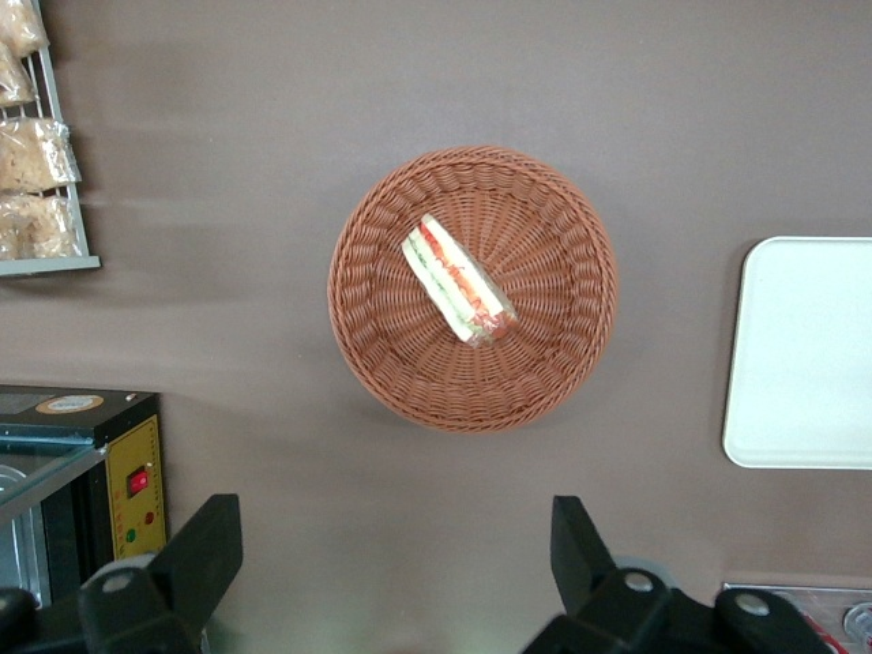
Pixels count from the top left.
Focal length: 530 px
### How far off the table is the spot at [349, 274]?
45 mm

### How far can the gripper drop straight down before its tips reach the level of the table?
441 mm

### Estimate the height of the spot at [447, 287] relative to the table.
105 mm

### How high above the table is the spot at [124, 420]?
77 mm

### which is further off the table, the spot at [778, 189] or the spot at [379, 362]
the spot at [379, 362]

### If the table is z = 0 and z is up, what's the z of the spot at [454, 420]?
49 mm

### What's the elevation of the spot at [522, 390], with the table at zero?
31 mm

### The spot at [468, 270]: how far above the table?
102 mm

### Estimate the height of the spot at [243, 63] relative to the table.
0 mm

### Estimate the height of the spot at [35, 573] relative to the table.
142 mm

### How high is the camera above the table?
591 mm

